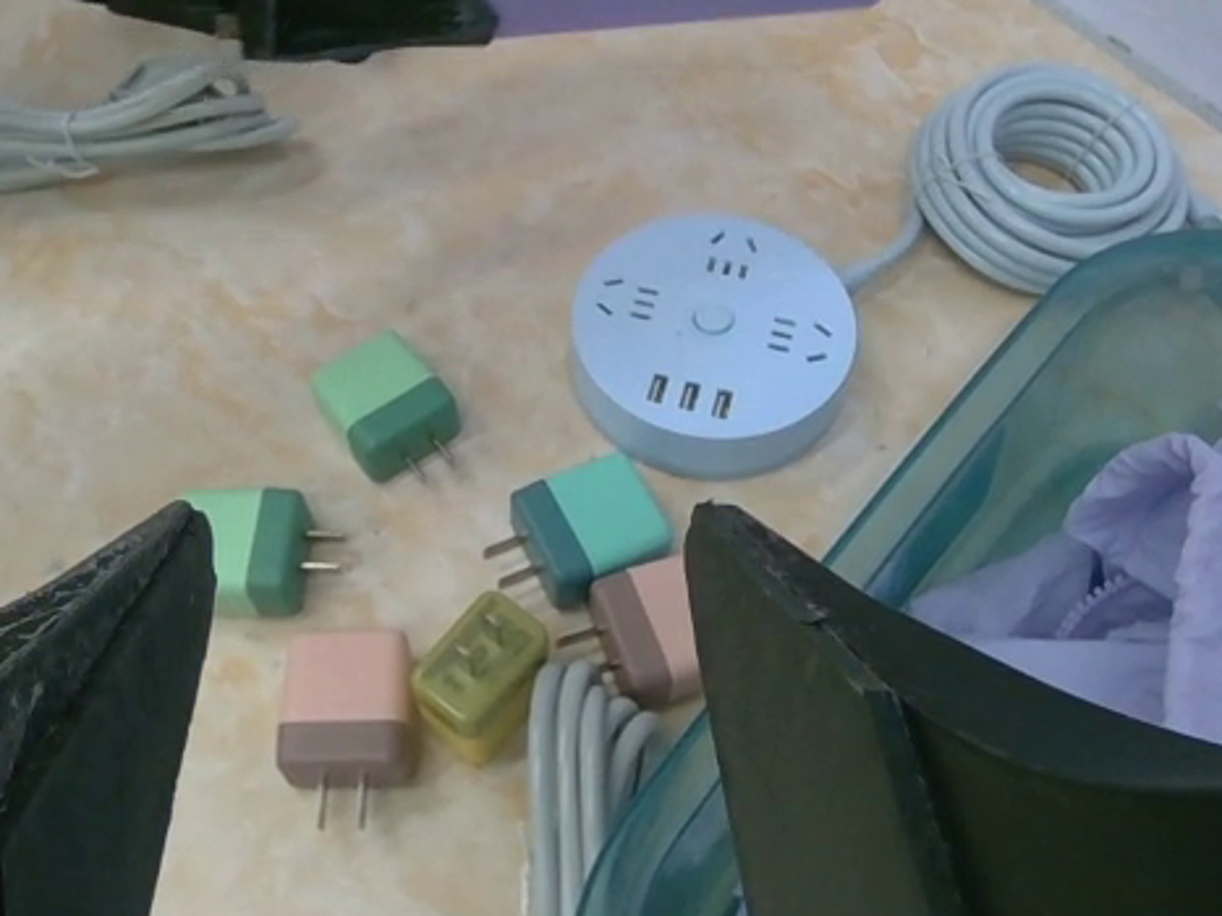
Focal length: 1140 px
The arm nudges the green plug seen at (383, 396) directly toward the free white socket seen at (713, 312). In which image direction does the green plug move, right or left? Return JSON.

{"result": "right"}

Which way would a fan aimed from the free white socket at the green plug push the air, left or right as seen by the camera? Return JSON.

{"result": "left"}

If your backpack had only a little room left, which would be easier to squeeze in: the green plug or the free white socket? Return JSON.

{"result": "the green plug"}

With only a small cloth at hand, which would be easier to cover completely, the free white socket or the green plug? Return JSON.

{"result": "the green plug"}

